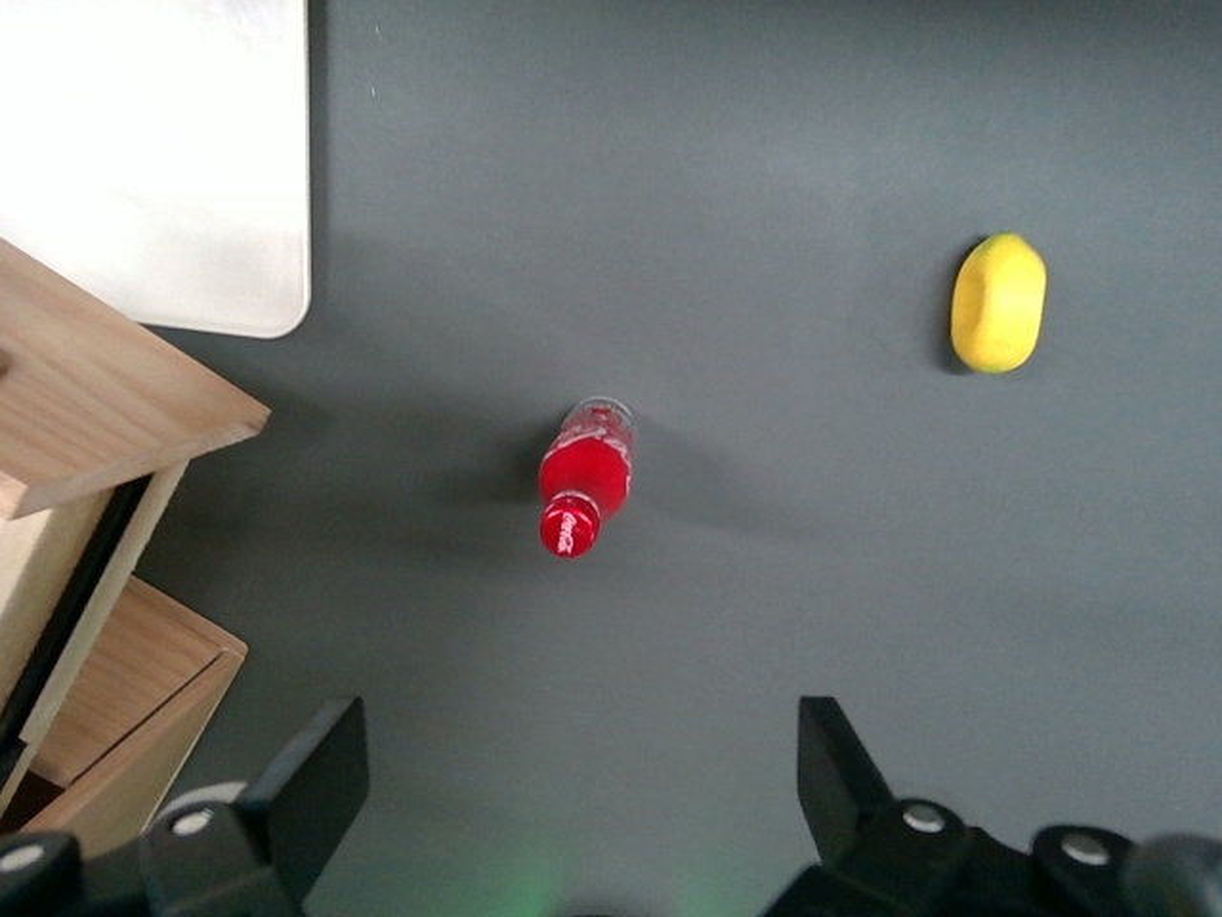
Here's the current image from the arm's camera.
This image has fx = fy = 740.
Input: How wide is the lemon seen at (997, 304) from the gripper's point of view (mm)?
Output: 54 millimeters
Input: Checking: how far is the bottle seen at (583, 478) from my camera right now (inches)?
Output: 15.3 inches
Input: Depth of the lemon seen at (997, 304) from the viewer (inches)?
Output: 17.6 inches
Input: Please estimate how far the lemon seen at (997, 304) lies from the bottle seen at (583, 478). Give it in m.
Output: 0.277 meters
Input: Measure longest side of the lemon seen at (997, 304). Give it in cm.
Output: 8.8 centimeters
